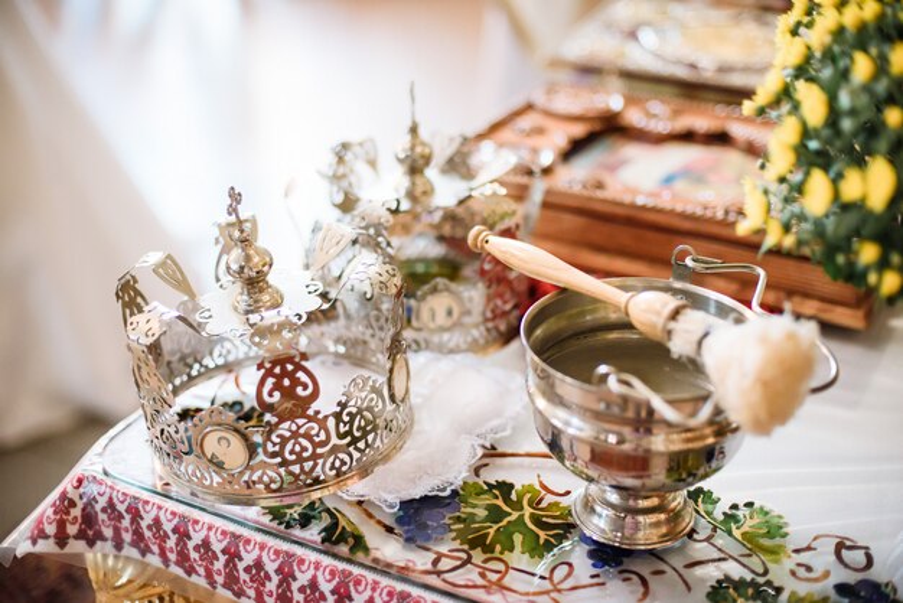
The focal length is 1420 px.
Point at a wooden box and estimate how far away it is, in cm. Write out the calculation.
Location: (658, 192)
Edges: (508, 114), (871, 305)
Apparent size = √((871 − 508)² + (305 − 114)²) = 410 px
Real size ≈ 39.4 cm
Distance from the camera = focal length × real size / apparent size = 1420 × 39.4 / 410 = 136.5 cm
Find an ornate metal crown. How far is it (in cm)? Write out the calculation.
Location: (283, 362)
Edges: (144, 414), (401, 319)
Apparent size = √((401 − 144)² + (414 − 319)²) = 274 px
Real size ≈ 18.7 cm
Distance from the camera = focal length × real size / apparent size = 1420 × 18.7 / 274 = 96.9 cm
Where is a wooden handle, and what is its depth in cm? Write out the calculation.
Location: (580, 282)
Edges: (468, 235), (672, 319)
Apparent size = √((672 − 468)² + (319 − 235)²) = 221 px
Real size ≈ 14.1 cm
Distance from the camera = focal length × real size / apparent size = 1420 × 14.1 / 221 = 90.6 cm
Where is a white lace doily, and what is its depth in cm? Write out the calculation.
Location: (449, 423)
Edges: (380, 505), (517, 342)
Apparent size = √((517 − 380)² + (505 − 342)²) = 213 px
Real size ≈ 15.6 cm
Distance from the camera = focal length × real size / apparent size = 1420 × 15.6 / 213 = 104.0 cm
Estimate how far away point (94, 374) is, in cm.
170.9
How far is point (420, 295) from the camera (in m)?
1.11
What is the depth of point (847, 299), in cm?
116.2
